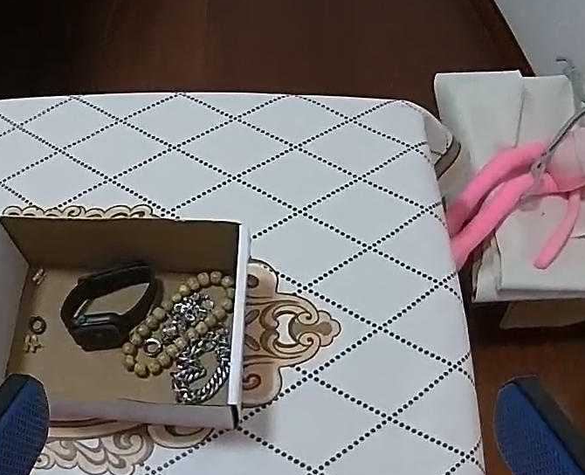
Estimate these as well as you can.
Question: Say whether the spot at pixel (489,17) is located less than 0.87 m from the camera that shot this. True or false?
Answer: false

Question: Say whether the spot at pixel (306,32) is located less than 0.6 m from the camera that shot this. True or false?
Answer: false

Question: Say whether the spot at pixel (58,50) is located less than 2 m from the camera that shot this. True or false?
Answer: true

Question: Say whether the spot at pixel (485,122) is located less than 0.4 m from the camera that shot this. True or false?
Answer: false

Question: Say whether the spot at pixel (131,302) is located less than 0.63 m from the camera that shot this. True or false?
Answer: true

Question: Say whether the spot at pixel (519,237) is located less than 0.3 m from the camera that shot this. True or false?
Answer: false

